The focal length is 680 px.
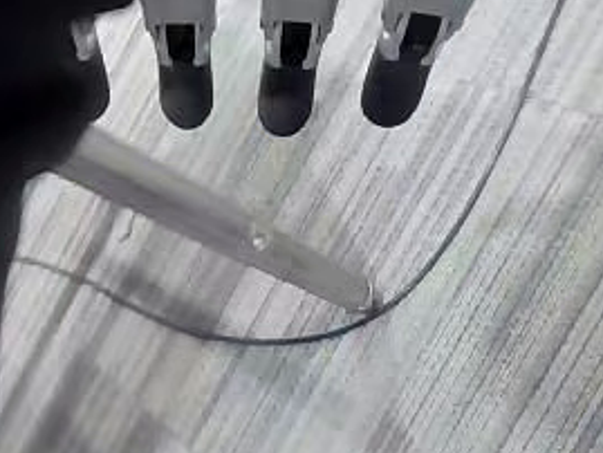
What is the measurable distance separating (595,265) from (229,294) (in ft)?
1.16

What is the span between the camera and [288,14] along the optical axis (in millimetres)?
154

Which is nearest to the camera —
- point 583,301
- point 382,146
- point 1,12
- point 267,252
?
point 1,12

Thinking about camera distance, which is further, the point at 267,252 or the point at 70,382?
the point at 70,382

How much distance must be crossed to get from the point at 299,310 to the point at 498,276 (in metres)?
0.19

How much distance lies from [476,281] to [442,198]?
89 millimetres

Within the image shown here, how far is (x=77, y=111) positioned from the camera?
0.06 meters

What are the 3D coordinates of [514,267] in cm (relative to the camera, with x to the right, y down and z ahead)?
(18.0, 3.6, 62.5)

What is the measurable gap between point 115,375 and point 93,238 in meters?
0.20

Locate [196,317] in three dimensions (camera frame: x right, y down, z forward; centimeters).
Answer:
(-12.1, 10.4, 76.6)

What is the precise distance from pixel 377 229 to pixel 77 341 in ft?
1.37

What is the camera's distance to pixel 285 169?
2.546ft

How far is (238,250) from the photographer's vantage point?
1.511 feet

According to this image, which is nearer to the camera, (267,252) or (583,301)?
(267,252)

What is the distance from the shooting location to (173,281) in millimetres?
797

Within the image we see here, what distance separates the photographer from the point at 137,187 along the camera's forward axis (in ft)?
1.22

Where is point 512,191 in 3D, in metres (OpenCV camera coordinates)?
(0.184, -0.031, 0.648)

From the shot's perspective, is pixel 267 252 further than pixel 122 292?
No

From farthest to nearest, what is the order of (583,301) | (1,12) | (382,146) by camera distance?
(382,146)
(583,301)
(1,12)

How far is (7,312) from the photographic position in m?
0.93

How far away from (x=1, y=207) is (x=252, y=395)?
666 mm

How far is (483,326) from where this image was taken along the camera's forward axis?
24.41 inches

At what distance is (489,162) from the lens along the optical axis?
0.67 meters
